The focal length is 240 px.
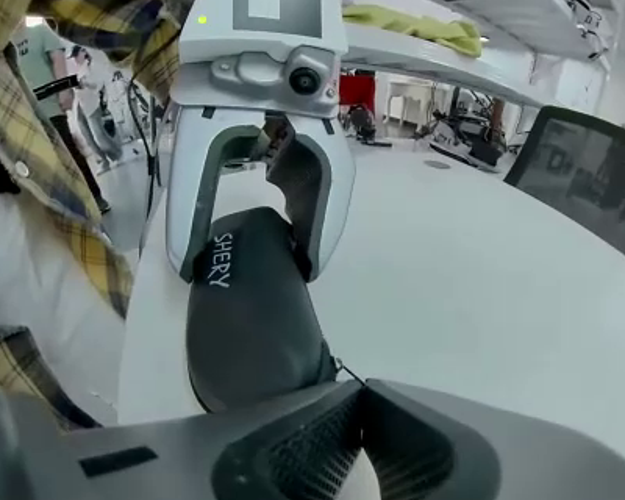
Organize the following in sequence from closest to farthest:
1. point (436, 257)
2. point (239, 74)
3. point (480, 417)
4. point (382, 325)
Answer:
point (480, 417) → point (239, 74) → point (382, 325) → point (436, 257)

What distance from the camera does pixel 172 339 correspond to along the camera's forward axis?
6.53 inches

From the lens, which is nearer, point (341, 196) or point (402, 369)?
point (402, 369)

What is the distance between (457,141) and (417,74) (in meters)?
0.43

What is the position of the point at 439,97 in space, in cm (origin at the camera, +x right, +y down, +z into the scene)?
(206.4, -270.3, 330.6)

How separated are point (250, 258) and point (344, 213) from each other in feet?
0.23

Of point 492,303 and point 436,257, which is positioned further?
point 436,257

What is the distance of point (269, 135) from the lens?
17.4 cm

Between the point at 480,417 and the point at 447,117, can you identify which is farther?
the point at 447,117

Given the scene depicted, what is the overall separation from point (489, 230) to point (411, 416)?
0.916ft

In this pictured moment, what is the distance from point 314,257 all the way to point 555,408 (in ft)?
0.66

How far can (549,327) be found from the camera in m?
0.13

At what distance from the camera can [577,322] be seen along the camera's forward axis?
0.417 ft

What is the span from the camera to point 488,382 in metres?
0.11

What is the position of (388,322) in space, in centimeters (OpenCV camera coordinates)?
(5.5, 5.4, 16.3)

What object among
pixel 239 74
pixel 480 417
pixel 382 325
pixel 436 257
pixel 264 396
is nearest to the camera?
pixel 480 417

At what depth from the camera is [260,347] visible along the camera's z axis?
10.0 cm

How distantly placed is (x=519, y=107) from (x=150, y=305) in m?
2.44

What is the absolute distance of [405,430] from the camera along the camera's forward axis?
0.209 ft

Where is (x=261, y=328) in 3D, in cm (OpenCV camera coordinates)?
(-2.4, 3.5, 10.5)

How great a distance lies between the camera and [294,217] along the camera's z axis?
0.19 m

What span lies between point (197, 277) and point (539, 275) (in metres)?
0.31

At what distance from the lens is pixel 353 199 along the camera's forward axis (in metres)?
0.32
